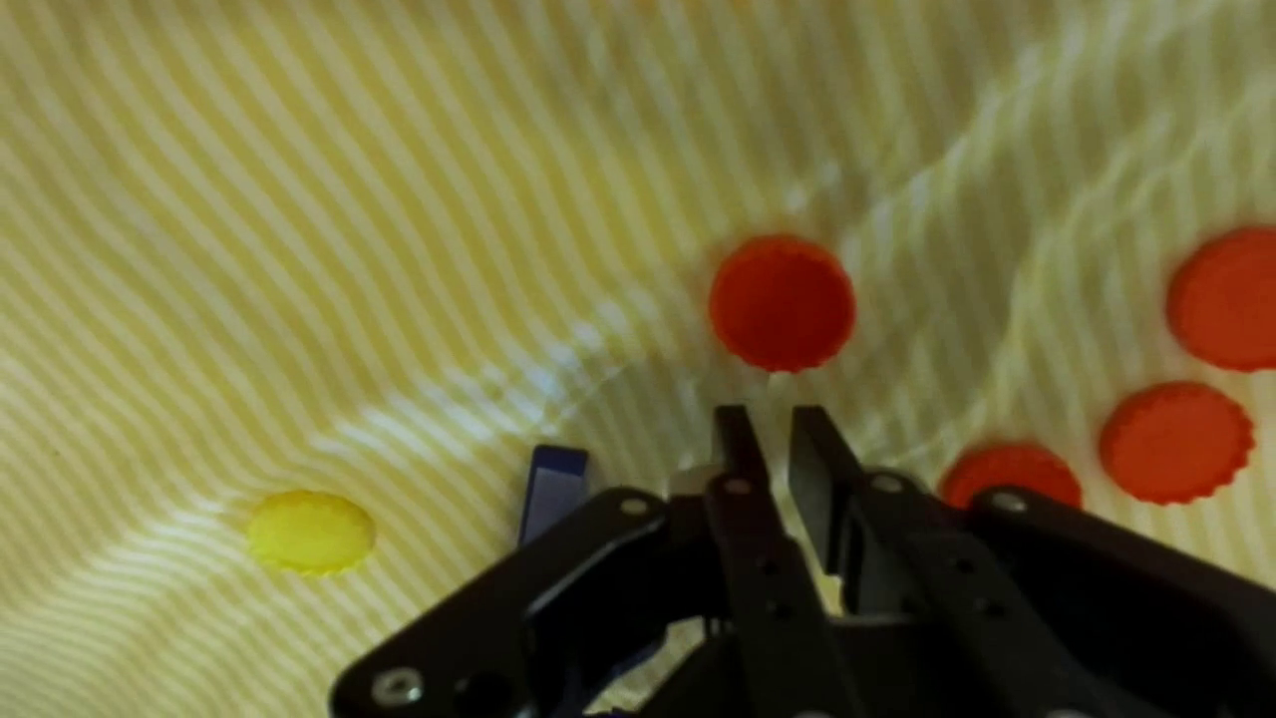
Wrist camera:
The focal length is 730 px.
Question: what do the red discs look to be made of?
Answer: They look like plastic.

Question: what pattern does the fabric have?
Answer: It has thin stripes in yellow and a paler shade.

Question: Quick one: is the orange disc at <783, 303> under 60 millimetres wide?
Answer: yes

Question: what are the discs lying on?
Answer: a wrinkled cloth

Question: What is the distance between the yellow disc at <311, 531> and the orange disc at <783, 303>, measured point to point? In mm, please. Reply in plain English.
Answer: Taking depth into account, the yellow disc at <311, 531> and the orange disc at <783, 303> are 141 millimetres apart.

